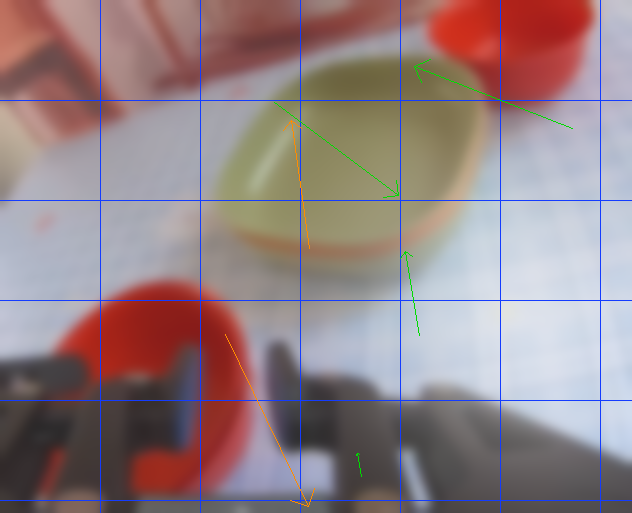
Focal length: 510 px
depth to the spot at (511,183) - 26.9 cm
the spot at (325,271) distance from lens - 25.5 cm
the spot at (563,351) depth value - 19.7 cm
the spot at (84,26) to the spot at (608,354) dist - 70.1 cm
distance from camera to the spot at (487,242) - 25.1 cm
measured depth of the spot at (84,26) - 60.2 cm
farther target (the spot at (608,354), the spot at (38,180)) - the spot at (38,180)
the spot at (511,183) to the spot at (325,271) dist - 11.6 cm
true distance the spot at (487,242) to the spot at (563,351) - 7.3 cm
